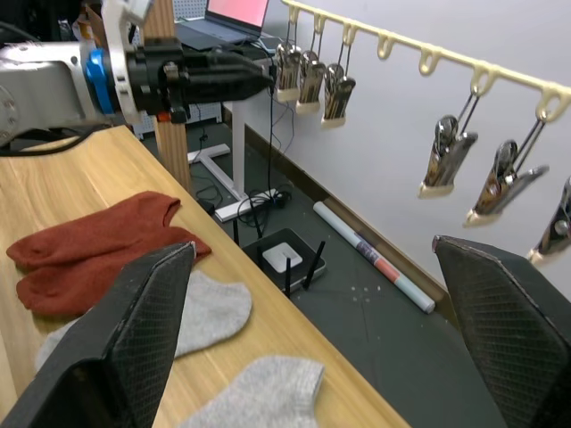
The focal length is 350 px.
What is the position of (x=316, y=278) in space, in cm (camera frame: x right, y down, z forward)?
(10.7, 24.8, 125.9)

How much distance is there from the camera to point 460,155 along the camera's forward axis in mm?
252

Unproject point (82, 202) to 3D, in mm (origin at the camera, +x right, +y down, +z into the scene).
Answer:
(-299, -10, 507)

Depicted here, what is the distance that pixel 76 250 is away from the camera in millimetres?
415

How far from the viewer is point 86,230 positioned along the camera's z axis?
442 mm

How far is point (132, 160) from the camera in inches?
23.68

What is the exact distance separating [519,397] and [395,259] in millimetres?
1257

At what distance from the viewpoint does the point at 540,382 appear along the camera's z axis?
64mm

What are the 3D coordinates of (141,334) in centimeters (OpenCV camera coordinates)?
(-2.9, 2.5, 6.9)

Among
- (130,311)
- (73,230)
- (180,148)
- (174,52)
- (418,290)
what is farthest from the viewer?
(418,290)

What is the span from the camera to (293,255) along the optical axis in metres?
1.260

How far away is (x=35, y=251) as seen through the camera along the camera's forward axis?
0.415 metres

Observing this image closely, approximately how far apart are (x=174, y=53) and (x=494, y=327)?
0.963 ft

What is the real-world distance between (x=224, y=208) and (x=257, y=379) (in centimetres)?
112.6

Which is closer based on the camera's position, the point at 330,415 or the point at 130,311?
the point at 130,311

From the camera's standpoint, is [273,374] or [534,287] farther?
[273,374]

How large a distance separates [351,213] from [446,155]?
1137mm

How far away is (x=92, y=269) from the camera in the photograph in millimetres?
392

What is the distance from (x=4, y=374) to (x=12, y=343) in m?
0.032

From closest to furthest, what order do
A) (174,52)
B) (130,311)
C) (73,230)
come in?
(130,311), (174,52), (73,230)

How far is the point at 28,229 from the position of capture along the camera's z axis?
1.503 feet

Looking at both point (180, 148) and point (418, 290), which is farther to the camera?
point (418, 290)

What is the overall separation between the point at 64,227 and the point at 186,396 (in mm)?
279
